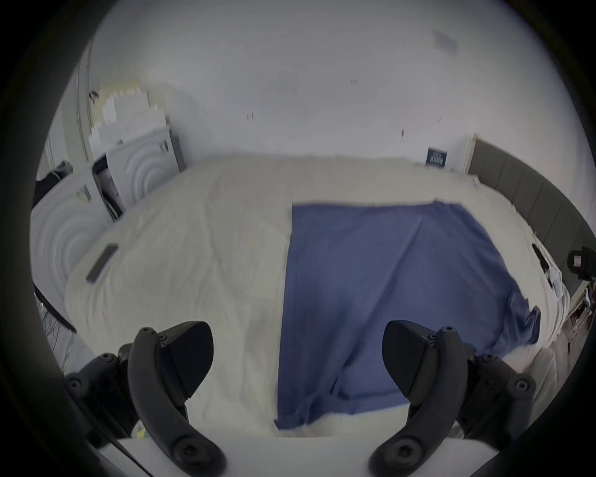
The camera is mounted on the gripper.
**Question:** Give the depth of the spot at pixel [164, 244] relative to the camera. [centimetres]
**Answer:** Somewhere near 39 centimetres.

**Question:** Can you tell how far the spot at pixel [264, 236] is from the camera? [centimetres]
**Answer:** It's about 40 centimetres away.

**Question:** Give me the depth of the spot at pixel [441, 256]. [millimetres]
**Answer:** 328 millimetres.

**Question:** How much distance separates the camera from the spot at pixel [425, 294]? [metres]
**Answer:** Looks like 0.27 metres.

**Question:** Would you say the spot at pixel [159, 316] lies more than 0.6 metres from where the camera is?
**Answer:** Nope.

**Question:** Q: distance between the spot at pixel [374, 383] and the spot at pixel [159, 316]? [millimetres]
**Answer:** I'd say 377 millimetres.

